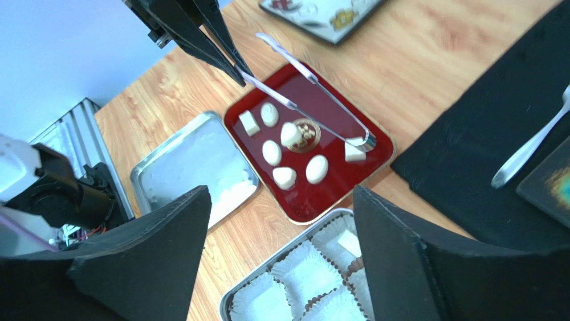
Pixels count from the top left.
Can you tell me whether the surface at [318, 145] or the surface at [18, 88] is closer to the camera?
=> the surface at [318, 145]
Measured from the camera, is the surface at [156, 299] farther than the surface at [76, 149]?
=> no
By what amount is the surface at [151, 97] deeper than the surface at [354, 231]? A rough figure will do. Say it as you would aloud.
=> twenty-five centimetres
